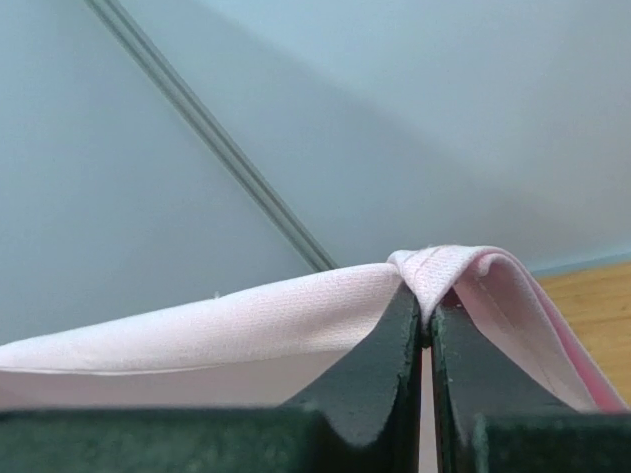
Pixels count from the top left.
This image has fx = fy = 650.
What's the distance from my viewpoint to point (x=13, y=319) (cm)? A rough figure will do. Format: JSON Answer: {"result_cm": 95}
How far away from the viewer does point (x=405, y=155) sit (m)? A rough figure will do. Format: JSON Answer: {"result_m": 1.02}
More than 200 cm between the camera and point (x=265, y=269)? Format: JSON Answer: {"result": false}
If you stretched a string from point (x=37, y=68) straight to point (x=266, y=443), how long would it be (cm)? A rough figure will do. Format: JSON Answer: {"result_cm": 107}
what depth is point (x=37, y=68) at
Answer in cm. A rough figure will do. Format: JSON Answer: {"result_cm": 100}
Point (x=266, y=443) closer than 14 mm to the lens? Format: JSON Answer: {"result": false}
